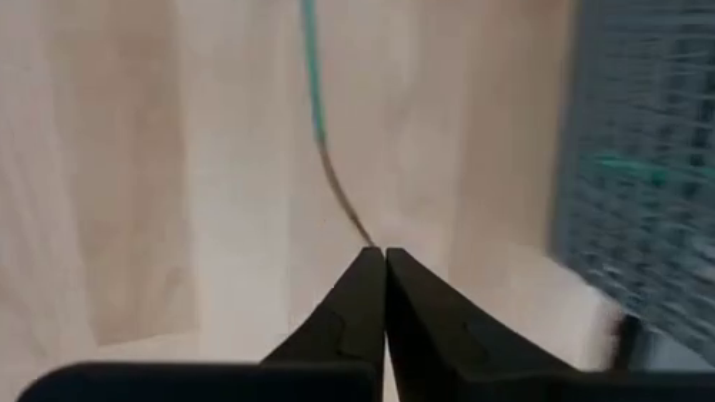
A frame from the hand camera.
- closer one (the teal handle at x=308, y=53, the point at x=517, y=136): the teal handle at x=308, y=53
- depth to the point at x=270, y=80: 20cm
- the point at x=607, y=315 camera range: 36cm
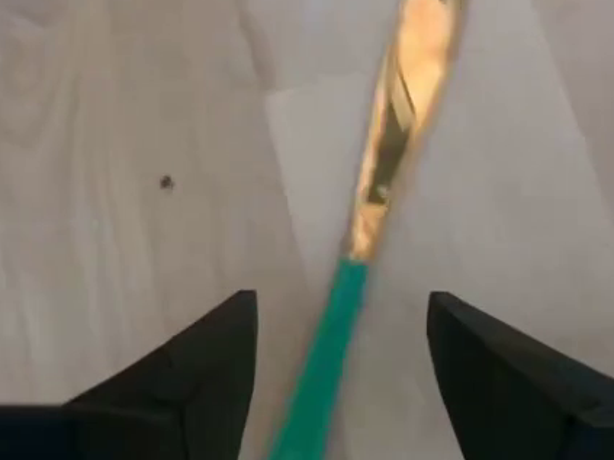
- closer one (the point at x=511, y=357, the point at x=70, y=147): the point at x=511, y=357
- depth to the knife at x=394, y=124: 15cm
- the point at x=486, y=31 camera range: 15cm
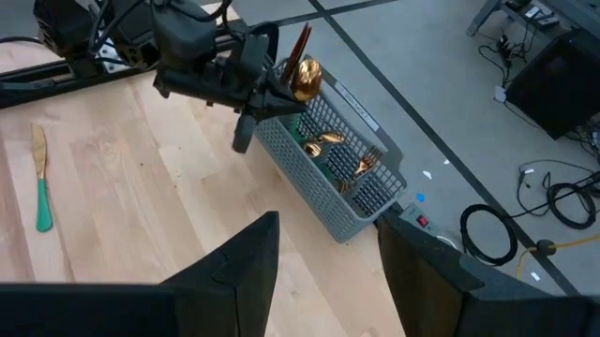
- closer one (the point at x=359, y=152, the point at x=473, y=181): the point at x=359, y=152
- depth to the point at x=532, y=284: 148cm
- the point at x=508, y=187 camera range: 174cm
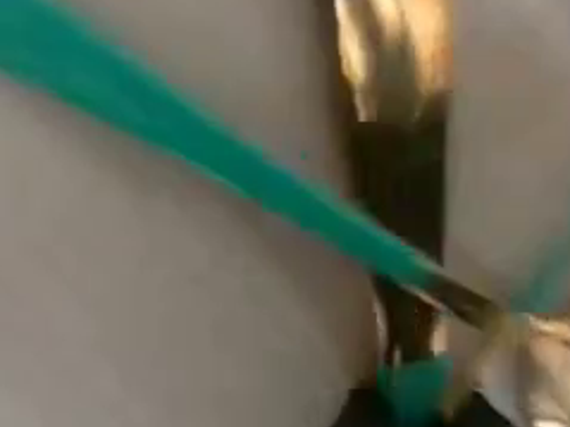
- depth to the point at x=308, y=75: 9cm
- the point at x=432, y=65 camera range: 9cm
